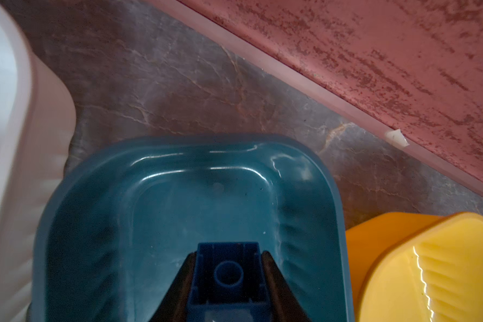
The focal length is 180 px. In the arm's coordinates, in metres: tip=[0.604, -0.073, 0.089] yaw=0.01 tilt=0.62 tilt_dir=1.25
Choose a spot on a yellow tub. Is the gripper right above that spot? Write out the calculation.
Yellow tub: pixel (420, 258)
Going straight down, the gripper lands at: (226, 264)
Gap right in the image ≈ 0.239 m
Gap up in the image ≈ -0.041 m, ignoring height (the point only appears above the landing spot because of the viewpoint)
Image right, in the arm's axes = (cos(yaw), sin(yaw)) = (cos(0.01), sin(0.01)) = (1.000, 0.010)
Image up, in the arm's axes = (-sin(yaw), cos(yaw)) = (-0.010, 1.000)
Move = gap right × image right + gap up × image up = 0.239 × (1.000, 0.010) + (-0.041) × (-0.010, 1.000) = (0.239, -0.039) m
Goal = tip + move = (0.604, -0.073) + (0.239, -0.039) = (0.843, -0.112) m
Length of the move = √(0.239² + (-0.039)²) = 0.242 m
Lined up (within 0.02 m)? 0.242 ≥ 0.02, so no
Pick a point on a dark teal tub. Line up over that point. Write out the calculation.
Dark teal tub: pixel (155, 196)
Going straight down, the gripper lands at: (226, 264)
Gap right in the image ≈ -0.045 m
Gap up in the image ≈ 0.028 m
Image right, in the arm's axes = (cos(yaw), sin(yaw)) = (cos(0.01), sin(0.01)) = (1.000, 0.010)
Image up, in the arm's axes = (-sin(yaw), cos(yaw)) = (-0.010, 1.000)
Move = gap right × image right + gap up × image up = -0.045 × (1.000, 0.010) + 0.028 × (-0.010, 1.000) = (-0.045, 0.028) m
Goal = tip + move = (0.604, -0.073) + (-0.045, 0.028) = (0.559, -0.045) m
Length of the move = √((-0.045)² + 0.028²) = 0.053 m
Already lined up (within 0.02 m)? 0.053 ≥ 0.02, so no
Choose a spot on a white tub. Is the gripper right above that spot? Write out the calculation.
White tub: pixel (22, 102)
Going straight down, the gripper lands at: (226, 264)
Gap right in the image ≈ -0.094 m
Gap up in the image ≈ 0.072 m
Image right, in the arm's axes = (cos(yaw), sin(yaw)) = (cos(0.01), sin(0.01)) = (1.000, 0.010)
Image up, in the arm's axes = (-sin(yaw), cos(yaw)) = (-0.010, 1.000)
Move = gap right × image right + gap up × image up = -0.094 × (1.000, 0.010) + 0.072 × (-0.010, 1.000) = (-0.095, 0.071) m
Goal = tip + move = (0.604, -0.073) + (-0.095, 0.071) = (0.509, -0.002) m
Length of the move = √((-0.095)² + 0.071²) = 0.119 m
Lined up (within 0.02 m)? 0.119 ≥ 0.02, so no
